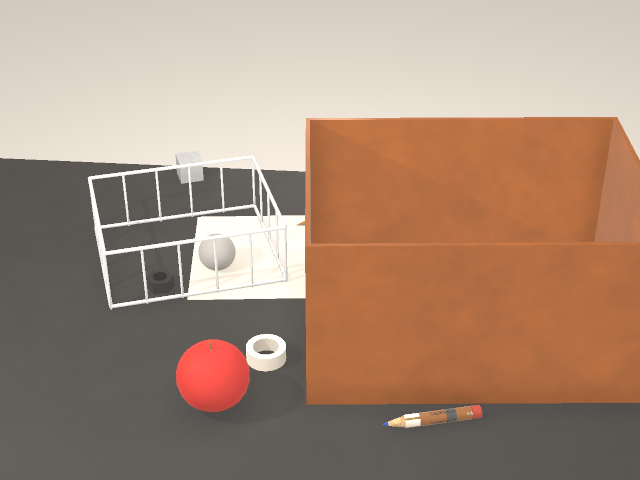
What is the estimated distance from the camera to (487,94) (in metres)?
3.42

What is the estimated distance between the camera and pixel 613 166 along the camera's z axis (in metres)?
1.41

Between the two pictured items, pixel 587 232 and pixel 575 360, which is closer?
pixel 575 360

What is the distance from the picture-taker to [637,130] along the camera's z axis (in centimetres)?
321.3

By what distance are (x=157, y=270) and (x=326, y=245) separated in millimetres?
392

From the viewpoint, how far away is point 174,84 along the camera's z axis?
11.425 ft

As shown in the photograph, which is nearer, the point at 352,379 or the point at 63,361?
the point at 352,379

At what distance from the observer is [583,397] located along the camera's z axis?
4.165 feet

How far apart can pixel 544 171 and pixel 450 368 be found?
0.34 m

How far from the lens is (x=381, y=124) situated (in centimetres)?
140.4

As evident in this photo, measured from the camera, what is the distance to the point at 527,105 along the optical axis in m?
3.35

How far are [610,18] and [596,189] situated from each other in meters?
2.69

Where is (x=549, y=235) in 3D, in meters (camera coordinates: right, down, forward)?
(0.314, -0.006, 1.498)

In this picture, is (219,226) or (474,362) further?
(219,226)

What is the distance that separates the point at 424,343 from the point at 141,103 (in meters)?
2.31

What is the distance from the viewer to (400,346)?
1226 millimetres

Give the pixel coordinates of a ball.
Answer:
[222,253]

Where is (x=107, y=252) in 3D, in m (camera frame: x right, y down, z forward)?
(-0.268, 0.016, 1.381)
